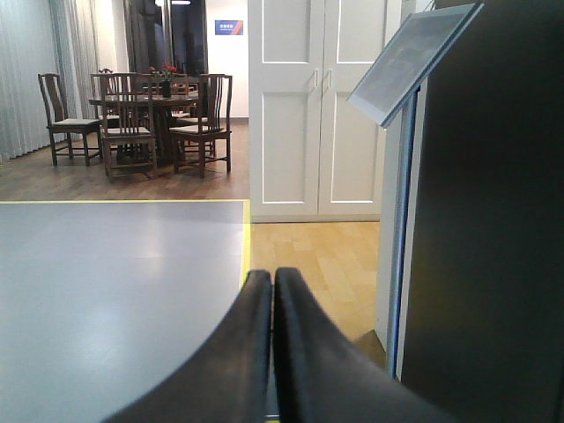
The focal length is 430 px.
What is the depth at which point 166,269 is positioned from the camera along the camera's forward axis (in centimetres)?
238.7

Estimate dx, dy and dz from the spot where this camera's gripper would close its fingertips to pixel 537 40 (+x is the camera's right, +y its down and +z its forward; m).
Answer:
(0.400, -0.265, 0.554)

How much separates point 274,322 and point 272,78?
260.8 cm

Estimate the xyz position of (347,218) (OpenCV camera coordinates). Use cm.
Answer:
(47.9, 15.5, 284.6)

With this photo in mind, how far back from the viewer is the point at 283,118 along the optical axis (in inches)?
106.17

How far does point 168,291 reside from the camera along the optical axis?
214.6cm

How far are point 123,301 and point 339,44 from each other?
1.81 m

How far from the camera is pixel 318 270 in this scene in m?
2.23

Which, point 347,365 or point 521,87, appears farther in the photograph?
point 521,87

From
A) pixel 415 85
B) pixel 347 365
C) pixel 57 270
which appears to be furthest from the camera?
pixel 57 270

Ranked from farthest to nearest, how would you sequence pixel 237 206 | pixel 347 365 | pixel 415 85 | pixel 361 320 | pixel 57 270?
pixel 237 206 > pixel 57 270 > pixel 361 320 > pixel 415 85 > pixel 347 365

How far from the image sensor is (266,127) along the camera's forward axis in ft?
8.91

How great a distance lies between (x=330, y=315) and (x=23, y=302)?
142.4 cm

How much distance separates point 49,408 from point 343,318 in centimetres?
109.3

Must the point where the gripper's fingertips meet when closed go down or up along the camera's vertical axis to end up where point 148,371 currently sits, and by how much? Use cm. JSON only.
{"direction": "down", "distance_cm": 58.9}

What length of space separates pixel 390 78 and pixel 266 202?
6.930 feet

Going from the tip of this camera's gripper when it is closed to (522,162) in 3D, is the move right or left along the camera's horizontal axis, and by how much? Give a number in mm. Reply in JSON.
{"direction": "right", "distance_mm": 395}

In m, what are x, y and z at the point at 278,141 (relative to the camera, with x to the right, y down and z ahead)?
(0.033, -0.337, 2.749)

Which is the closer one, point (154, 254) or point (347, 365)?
point (347, 365)

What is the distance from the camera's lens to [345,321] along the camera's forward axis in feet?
5.94

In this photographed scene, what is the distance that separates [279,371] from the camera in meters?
0.10

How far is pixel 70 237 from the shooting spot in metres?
2.90

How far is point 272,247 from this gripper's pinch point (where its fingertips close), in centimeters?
244.3

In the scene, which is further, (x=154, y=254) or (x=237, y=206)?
(x=237, y=206)

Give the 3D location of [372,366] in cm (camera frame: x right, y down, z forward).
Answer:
(1.6, 2.8, 7.3)

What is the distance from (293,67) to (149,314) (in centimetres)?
158.0

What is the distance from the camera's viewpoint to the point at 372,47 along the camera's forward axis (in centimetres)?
257.1
